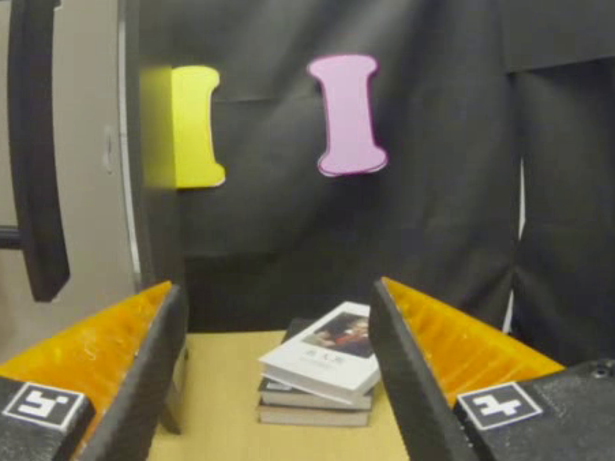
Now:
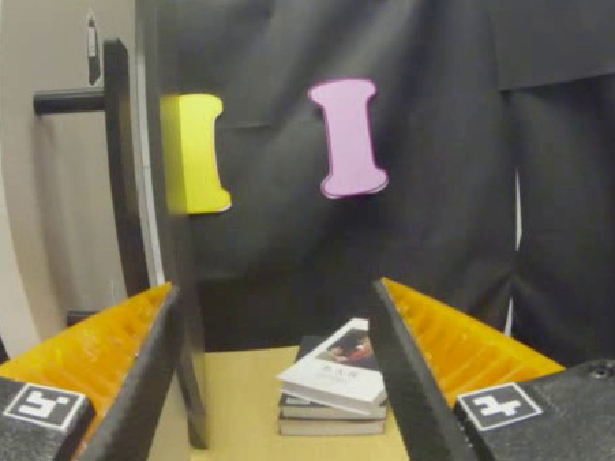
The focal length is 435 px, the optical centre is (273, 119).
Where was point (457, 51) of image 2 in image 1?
[462, 30]
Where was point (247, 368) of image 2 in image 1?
[230, 351]
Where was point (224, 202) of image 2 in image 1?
[217, 177]
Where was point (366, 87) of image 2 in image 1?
[367, 64]
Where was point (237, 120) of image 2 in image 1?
[234, 93]
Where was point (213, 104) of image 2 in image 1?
[210, 76]
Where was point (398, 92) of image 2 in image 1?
[401, 69]
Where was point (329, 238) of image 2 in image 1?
[323, 217]
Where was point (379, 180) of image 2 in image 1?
[378, 159]
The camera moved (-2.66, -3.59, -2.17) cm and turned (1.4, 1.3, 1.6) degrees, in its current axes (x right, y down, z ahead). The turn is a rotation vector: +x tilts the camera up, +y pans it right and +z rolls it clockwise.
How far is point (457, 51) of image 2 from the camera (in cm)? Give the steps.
In image 1: (462, 30)
Lens distortion: too large to triangulate
Depth ≈ 91.7 cm
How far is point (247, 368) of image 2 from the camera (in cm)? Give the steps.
In image 1: (230, 351)
Lens distortion: too large to triangulate
Depth ≈ 68.6 cm
